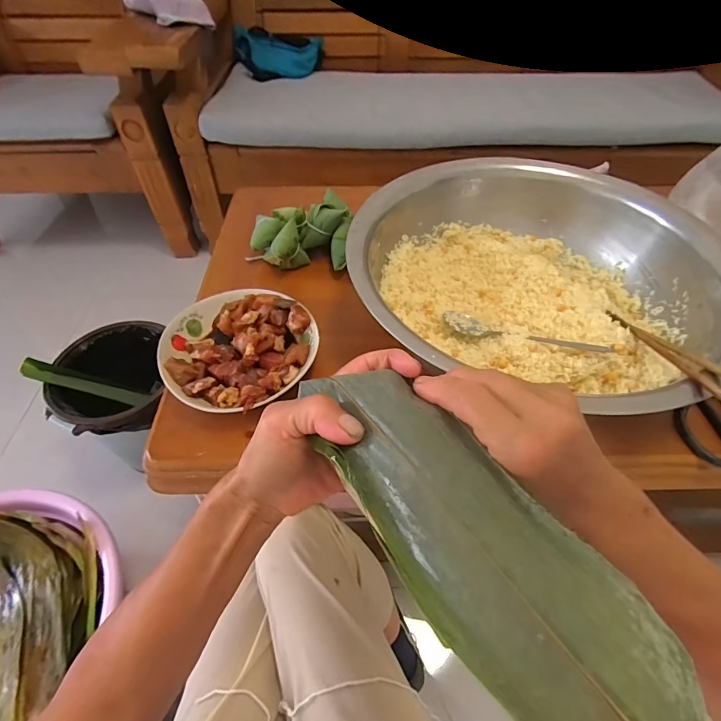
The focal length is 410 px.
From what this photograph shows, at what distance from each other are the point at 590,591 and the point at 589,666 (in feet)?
0.086

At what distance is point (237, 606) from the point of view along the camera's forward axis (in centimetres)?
45.8

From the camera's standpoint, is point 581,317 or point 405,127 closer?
point 581,317

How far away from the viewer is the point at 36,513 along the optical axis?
675 millimetres

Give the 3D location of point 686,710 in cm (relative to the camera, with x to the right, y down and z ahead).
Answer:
(10.2, 11.0, 12.8)

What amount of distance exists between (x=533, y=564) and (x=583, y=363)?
306 mm

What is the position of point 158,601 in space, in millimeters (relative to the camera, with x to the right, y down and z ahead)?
(-120, 143, 243)

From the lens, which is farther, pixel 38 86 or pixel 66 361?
pixel 38 86

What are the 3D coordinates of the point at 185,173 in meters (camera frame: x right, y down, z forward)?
(-0.480, -0.514, 1.129)

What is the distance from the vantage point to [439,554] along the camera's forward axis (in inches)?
6.64

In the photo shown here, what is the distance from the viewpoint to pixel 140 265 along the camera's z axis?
1372 millimetres

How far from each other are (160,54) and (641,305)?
108.2 centimetres

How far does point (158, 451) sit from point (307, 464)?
262 mm

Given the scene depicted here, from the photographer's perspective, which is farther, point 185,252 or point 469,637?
point 185,252

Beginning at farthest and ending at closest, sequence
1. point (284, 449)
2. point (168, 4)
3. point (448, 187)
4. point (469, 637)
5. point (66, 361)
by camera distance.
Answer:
point (168, 4) > point (66, 361) > point (448, 187) > point (284, 449) > point (469, 637)

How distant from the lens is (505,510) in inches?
7.17

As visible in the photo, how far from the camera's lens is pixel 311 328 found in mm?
496

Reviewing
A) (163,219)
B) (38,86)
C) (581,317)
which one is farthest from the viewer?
(38,86)

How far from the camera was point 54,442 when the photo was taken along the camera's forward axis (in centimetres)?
97.3

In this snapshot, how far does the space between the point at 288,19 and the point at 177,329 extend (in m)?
1.288

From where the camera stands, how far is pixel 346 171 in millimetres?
1093

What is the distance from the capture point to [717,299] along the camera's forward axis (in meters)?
0.427

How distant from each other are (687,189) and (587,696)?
2.297 feet
